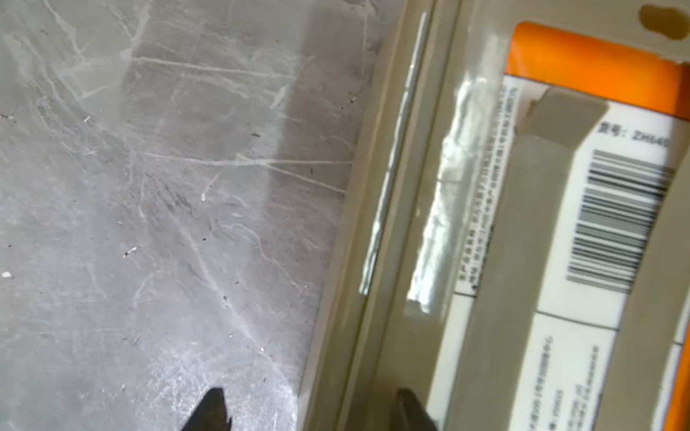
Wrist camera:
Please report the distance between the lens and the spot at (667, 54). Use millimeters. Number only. 112
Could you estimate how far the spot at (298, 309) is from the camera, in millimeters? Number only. 193
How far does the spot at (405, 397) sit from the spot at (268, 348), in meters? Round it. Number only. 0.11
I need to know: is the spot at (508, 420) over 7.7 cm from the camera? yes
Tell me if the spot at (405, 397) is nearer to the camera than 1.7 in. no
